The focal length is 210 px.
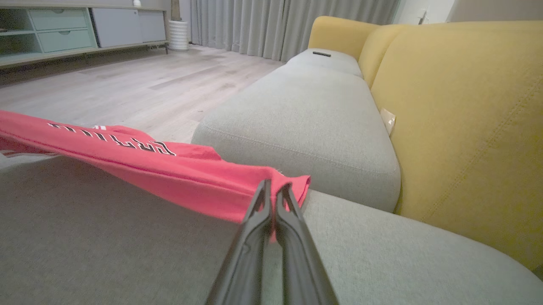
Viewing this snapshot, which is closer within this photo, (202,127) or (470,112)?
(470,112)

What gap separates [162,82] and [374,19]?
2.850 meters

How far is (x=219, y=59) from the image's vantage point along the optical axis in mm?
2789

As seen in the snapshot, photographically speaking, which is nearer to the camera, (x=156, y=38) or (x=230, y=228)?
(x=230, y=228)

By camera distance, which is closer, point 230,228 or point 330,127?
point 230,228

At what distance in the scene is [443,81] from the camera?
0.479m

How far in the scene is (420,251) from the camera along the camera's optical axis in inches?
10.43

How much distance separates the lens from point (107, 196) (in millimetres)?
250

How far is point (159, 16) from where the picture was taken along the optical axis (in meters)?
2.356

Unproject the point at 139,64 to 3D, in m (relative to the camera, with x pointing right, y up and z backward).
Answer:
(-1.382, 1.101, -2.143)

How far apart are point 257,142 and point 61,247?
0.390 meters

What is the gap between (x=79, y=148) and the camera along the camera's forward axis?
190mm

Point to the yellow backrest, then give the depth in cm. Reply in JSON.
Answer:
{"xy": [458, 126], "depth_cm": 38.4}

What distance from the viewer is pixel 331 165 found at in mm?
486

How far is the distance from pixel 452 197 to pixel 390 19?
3351mm

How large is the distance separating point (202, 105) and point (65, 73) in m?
1.306

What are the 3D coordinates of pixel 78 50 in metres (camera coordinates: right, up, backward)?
(-1.638, 1.008, -1.684)

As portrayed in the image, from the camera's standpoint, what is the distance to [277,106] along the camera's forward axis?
0.626 m
